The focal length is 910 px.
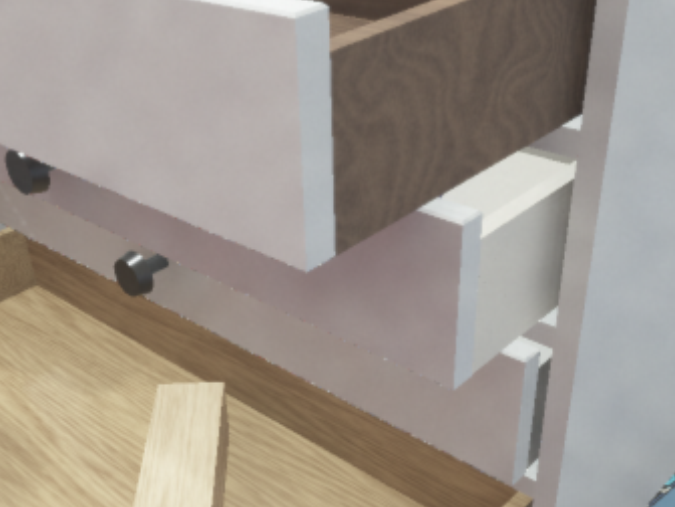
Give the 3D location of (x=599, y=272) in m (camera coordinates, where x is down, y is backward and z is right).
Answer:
(0.008, -0.374, 0.104)

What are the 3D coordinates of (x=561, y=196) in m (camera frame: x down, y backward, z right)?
(-0.022, -0.369, 0.087)

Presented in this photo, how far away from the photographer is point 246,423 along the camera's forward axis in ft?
1.958

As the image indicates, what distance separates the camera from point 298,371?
0.499 meters

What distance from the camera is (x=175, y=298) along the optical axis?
1.822ft

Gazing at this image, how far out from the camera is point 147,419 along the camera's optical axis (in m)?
0.602

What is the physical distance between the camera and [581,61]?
1.136ft

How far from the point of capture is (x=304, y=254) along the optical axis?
0.253m

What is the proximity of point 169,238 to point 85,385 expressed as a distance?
246 mm

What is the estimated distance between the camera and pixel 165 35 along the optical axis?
0.257 m

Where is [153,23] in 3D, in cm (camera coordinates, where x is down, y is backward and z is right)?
(-6.4, -25.9, -5.2)

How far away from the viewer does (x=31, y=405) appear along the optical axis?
0.618m

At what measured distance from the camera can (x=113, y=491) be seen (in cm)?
54.0
